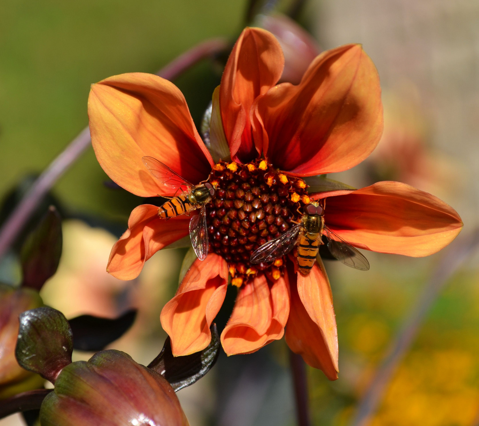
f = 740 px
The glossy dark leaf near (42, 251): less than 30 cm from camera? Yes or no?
yes
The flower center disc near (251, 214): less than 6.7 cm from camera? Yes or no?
no
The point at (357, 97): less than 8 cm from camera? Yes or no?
no
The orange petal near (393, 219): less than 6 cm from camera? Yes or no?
no
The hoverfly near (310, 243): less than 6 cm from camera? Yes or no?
no
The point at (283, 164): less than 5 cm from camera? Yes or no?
no
